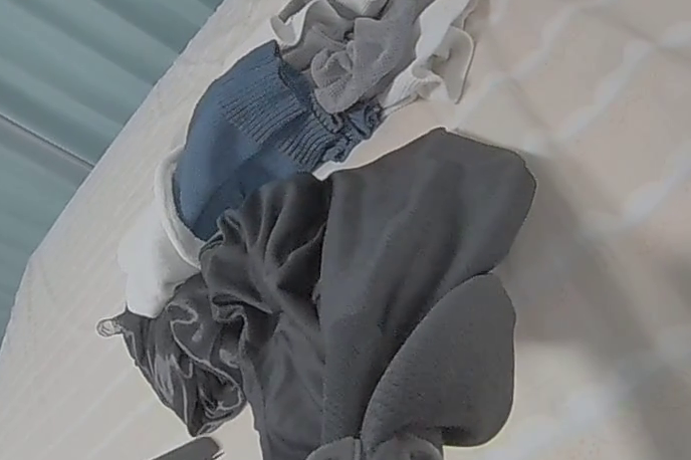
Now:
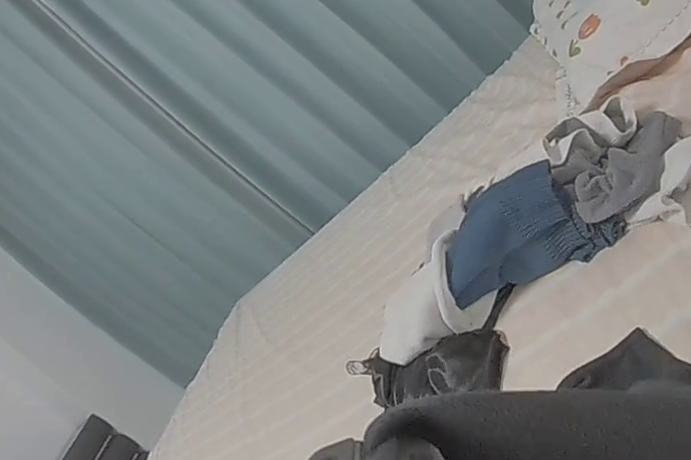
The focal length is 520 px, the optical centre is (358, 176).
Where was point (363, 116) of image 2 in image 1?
[129, 31]
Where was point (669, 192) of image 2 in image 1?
[424, 61]
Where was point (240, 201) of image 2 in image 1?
[13, 148]
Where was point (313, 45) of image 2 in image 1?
out of view
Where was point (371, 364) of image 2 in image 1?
[122, 320]
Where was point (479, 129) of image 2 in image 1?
[239, 25]
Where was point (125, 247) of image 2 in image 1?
out of view
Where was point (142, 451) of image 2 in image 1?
out of view
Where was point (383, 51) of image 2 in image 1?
out of view
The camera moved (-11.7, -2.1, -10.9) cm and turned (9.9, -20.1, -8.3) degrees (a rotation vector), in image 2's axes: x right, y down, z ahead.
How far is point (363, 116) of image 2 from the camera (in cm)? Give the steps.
Same point in image 1: (129, 31)
Lens distortion: too large to triangulate
Depth ≈ 193.1 cm
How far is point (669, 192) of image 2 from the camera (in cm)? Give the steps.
Same point in image 1: (424, 61)
Lens distortion: too large to triangulate
Depth ≈ 47.9 cm
